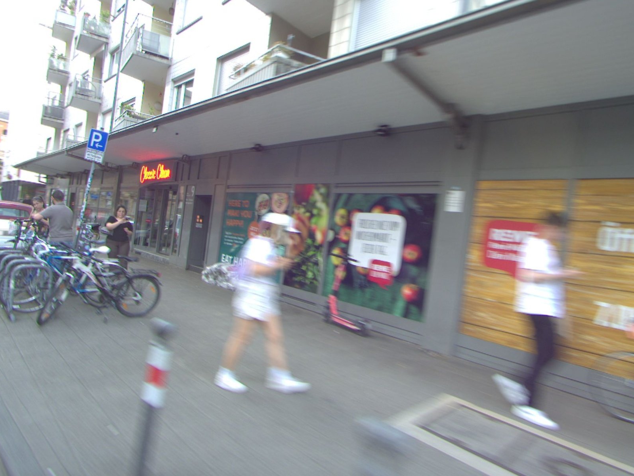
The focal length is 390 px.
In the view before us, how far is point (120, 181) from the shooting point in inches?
680

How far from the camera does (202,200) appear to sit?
479 inches

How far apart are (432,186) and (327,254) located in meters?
2.44

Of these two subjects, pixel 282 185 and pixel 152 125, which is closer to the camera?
pixel 282 185

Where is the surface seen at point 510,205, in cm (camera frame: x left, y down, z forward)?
(-263, -42, 521)

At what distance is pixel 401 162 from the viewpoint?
6.57m

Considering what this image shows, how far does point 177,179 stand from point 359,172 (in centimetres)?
797

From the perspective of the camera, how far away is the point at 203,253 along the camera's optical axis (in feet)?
40.3

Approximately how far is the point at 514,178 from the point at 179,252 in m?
10.1

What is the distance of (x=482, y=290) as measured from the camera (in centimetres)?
536

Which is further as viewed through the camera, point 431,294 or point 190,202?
point 190,202

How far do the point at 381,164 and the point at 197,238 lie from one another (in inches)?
286

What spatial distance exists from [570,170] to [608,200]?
0.55 meters

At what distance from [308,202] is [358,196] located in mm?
1371

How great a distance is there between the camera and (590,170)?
455cm

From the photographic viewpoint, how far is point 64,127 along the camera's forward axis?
80.3ft

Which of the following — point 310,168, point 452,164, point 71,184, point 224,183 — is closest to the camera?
point 452,164

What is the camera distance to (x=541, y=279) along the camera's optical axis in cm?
349

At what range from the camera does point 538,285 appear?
3611 millimetres

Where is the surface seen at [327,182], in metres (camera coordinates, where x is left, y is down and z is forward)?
(-0.22, -1.05, 7.81)

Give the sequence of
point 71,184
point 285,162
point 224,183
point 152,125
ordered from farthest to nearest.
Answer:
point 71,184
point 224,183
point 152,125
point 285,162

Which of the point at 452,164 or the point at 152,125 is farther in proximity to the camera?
the point at 152,125

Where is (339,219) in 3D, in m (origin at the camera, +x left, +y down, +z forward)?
(-0.44, -0.35, 7.49)
